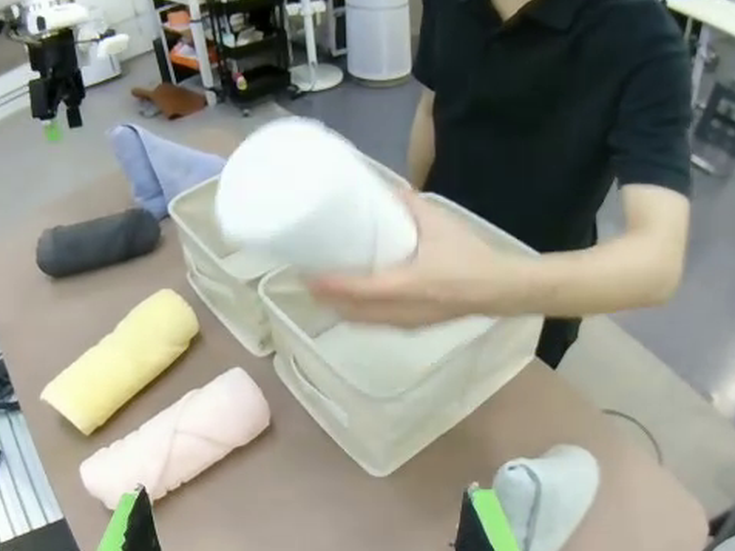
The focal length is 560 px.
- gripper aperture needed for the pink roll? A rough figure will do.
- Approximately 3 inches.
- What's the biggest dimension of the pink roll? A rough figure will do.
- Approximately 8 inches.
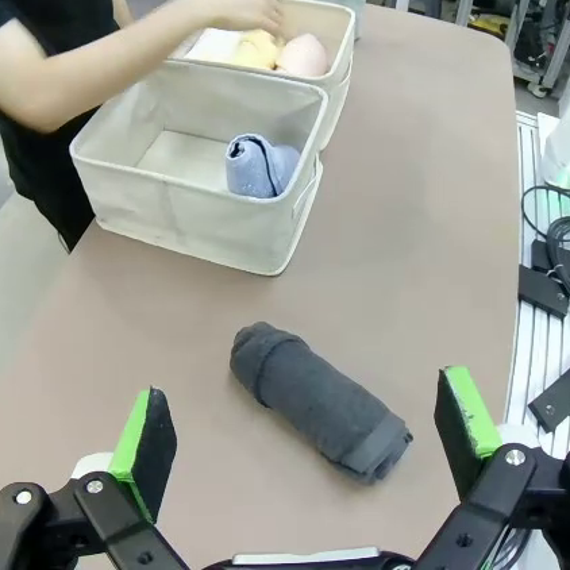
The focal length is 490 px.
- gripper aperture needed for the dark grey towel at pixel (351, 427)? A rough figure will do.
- Approximately 3 inches.
